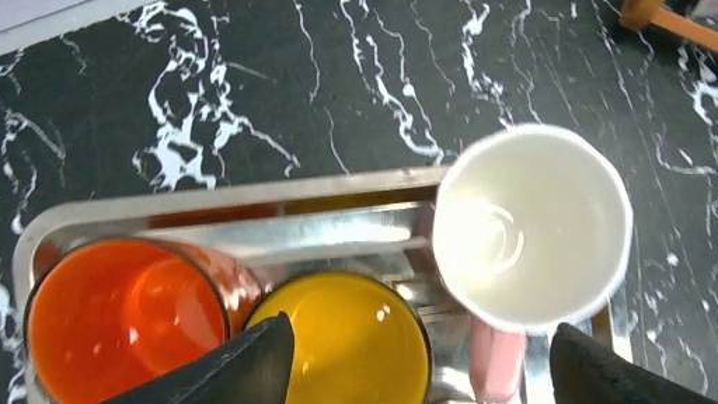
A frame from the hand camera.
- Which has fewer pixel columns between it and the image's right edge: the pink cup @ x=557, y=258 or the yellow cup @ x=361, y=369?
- The pink cup
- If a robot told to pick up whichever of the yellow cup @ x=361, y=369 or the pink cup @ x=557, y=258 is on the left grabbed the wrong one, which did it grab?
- The pink cup
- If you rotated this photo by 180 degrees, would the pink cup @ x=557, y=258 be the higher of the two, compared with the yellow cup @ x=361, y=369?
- No
